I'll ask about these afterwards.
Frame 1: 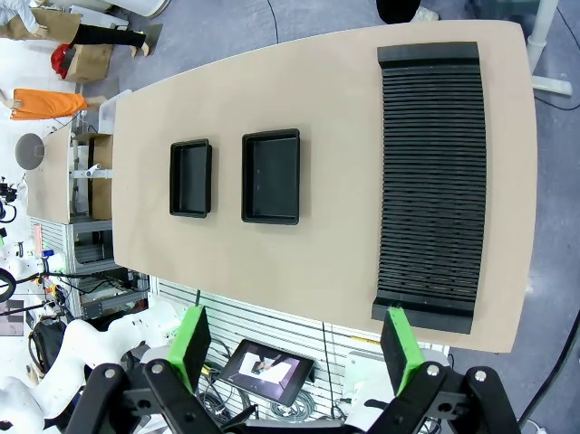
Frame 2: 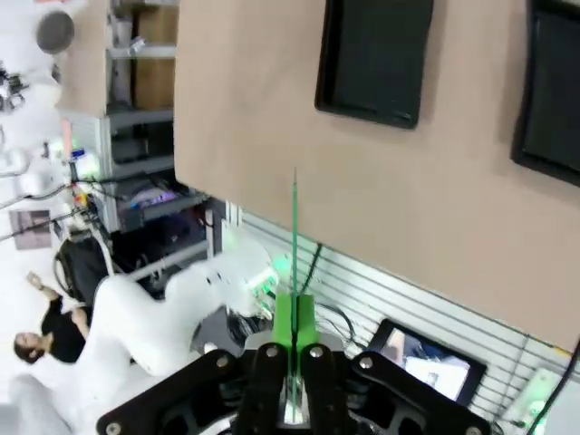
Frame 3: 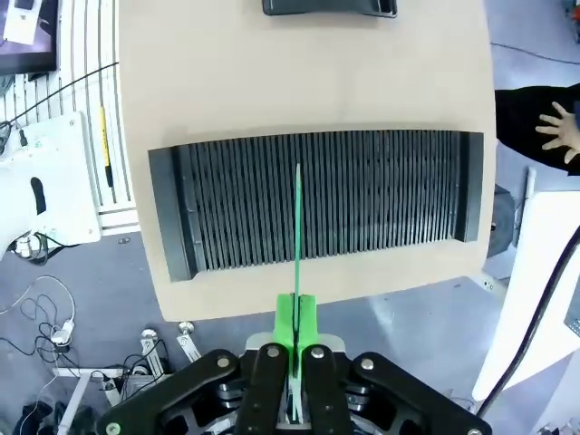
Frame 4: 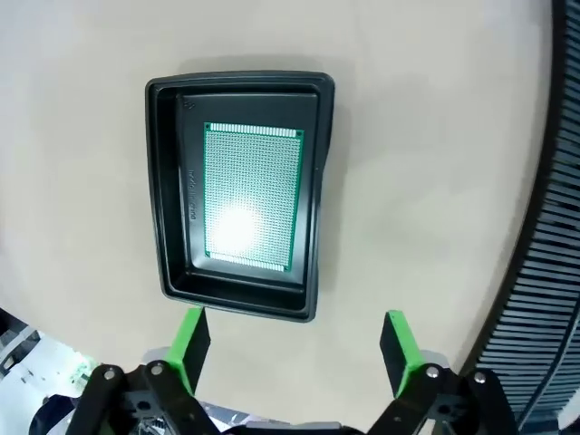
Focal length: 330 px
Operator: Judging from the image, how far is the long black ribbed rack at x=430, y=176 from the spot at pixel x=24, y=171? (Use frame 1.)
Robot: 355cm.
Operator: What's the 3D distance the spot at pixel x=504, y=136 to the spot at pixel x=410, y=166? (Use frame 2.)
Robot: 13cm.
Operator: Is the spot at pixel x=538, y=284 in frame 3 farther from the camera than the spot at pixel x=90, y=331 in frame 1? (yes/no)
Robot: No.
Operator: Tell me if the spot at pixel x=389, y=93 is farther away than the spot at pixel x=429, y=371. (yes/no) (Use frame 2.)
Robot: No.
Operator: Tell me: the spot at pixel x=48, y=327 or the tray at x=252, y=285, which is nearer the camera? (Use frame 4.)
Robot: The tray at x=252, y=285.
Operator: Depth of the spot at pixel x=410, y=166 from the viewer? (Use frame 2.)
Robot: 38cm.
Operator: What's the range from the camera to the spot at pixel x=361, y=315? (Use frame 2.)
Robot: 67cm.
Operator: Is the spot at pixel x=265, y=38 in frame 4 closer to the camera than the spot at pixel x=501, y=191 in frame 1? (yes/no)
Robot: Yes.
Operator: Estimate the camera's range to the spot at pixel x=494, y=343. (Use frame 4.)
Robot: 24cm.
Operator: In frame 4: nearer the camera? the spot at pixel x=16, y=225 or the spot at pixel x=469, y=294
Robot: The spot at pixel x=469, y=294.
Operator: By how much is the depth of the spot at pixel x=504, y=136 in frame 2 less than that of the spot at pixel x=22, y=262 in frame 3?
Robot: 96cm.
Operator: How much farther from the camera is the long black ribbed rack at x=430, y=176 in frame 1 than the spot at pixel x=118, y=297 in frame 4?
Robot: 15cm.
